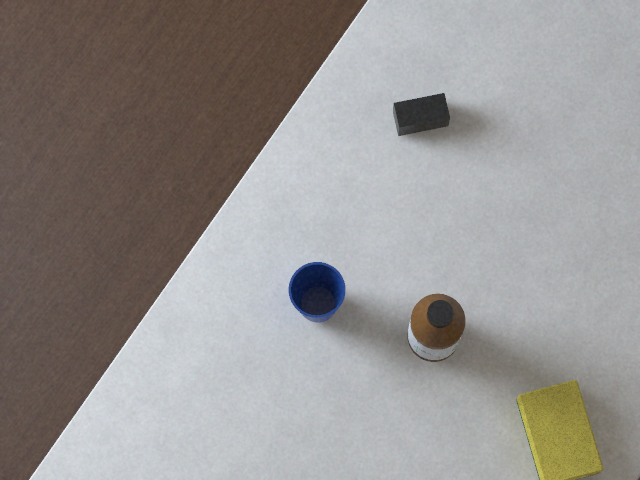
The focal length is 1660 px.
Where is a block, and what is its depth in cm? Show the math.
Position in the image: (421, 114)
Endpoints: (394, 119), (447, 109)
Apparent size = sqrt((447 - 394)^2 + (119 - 109)^2) = 54 px
Physical size ≈ 6.7 cm
Distance from the camera = focal length * physical size / apparent size = 1660 * 6.7 / 54 = 206.0 cm
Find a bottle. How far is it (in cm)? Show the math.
Position in the image: (436, 327)
Endpoints: (410, 319), (461, 336)
Apparent size = sqrt((461 - 410)^2 + (336 - 319)^2) = 54 px
Physical size ≈ 6.1 cm
Distance from the camera = focal length * physical size / apparent size = 1660 * 6.1 / 54 = 187.5 cm
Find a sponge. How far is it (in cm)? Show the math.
Position in the image: (559, 432)
Endpoints: (528, 442), (590, 424)
Apparent size = sqrt((590 - 528)^2 + (442 - 424)^2) = 65 px
Physical size ≈ 7.7 cm
Distance from the camera = focal length * physical size / apparent size = 1660 * 7.7 / 65 = 196.6 cm
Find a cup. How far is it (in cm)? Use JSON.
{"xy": [317, 291], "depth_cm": 203.3}
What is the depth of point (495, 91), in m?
2.093
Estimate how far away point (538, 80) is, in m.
2.096
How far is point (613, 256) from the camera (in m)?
2.042
